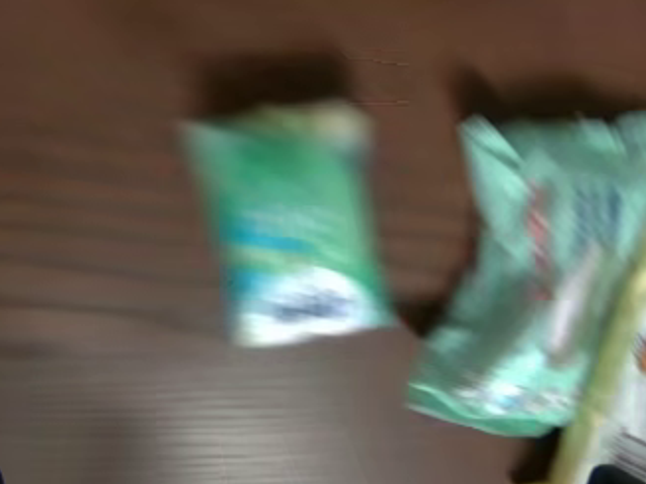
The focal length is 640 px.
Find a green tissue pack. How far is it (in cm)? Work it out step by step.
Pixel: (569, 176)
Edges: (508, 433), (570, 123)
Span in the image = sqrt((570 - 508)^2 + (433 - 123)^2) = 316 px
Physical span ≈ 11.0 cm
Depth = focal length * physical span / span in the image = 640 * 11.0 / 316 = 22.3 cm
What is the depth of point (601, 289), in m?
0.22
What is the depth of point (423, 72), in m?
0.22
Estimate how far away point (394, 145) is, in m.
0.23
